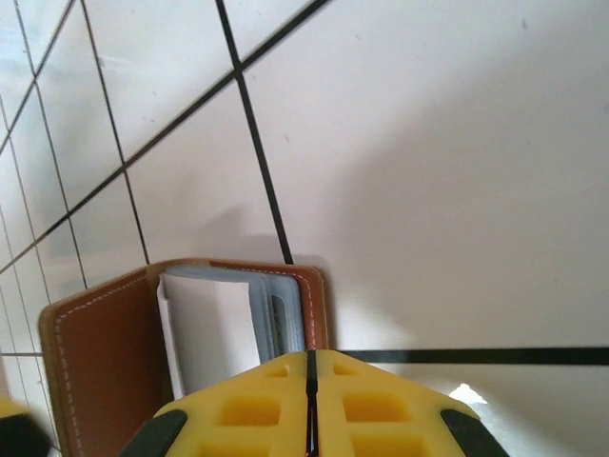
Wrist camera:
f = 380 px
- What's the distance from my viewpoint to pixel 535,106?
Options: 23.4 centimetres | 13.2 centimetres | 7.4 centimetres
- 7.4 centimetres
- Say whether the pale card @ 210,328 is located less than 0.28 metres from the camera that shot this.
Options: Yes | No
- Yes
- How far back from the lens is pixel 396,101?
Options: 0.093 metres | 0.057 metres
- 0.093 metres
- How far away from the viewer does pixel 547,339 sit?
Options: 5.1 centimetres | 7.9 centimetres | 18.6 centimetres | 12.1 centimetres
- 7.9 centimetres
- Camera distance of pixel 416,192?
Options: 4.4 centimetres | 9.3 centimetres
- 9.3 centimetres
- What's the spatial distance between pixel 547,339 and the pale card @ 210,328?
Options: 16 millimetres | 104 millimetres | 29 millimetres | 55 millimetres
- 104 millimetres
